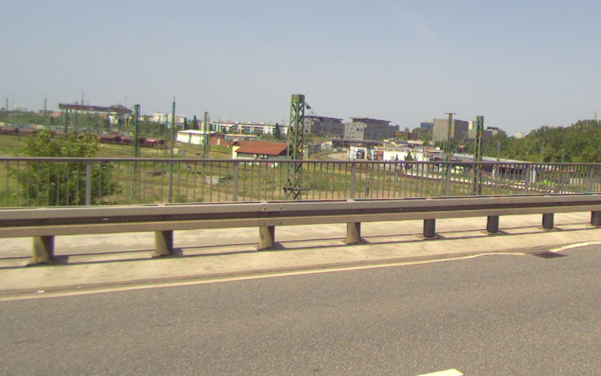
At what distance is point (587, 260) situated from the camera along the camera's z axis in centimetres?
735

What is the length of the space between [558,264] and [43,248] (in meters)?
6.39

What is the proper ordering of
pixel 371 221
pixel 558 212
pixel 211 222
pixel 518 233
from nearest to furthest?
pixel 211 222 < pixel 518 233 < pixel 371 221 < pixel 558 212

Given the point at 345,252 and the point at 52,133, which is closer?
the point at 345,252

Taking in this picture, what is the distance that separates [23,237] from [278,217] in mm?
3448

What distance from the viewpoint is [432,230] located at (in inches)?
355

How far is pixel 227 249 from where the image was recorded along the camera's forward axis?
7.73 metres

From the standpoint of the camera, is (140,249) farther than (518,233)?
No

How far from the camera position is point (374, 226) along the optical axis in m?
9.22

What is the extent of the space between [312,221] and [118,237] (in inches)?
117

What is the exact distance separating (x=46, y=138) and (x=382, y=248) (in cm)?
1832

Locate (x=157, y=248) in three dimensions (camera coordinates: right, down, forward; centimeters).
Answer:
(-177, 73, 763)

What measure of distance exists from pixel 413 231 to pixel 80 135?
58.5ft

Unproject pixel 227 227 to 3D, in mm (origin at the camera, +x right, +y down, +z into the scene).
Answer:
(-1075, 571, 9032)

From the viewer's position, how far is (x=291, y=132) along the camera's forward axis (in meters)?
21.8

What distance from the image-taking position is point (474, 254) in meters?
7.93

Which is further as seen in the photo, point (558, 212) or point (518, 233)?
point (558, 212)

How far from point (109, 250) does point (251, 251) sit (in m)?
1.71

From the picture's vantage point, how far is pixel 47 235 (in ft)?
23.7

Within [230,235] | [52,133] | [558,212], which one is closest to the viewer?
[230,235]

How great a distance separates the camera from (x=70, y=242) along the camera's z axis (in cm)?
800

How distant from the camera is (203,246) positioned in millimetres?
7875

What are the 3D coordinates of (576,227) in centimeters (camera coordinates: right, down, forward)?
(499, 71, 960)
